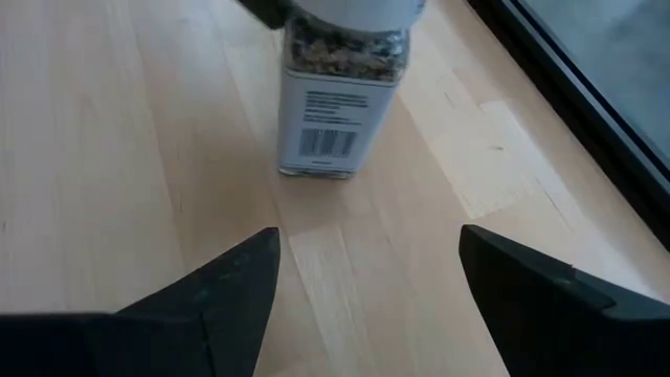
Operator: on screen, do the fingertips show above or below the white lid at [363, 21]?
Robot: Below.
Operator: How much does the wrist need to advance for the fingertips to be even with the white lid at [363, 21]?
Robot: 0.011 m.
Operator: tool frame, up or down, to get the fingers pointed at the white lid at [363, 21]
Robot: Up.
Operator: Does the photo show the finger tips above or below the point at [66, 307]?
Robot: Above.
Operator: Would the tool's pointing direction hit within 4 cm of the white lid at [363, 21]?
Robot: No.
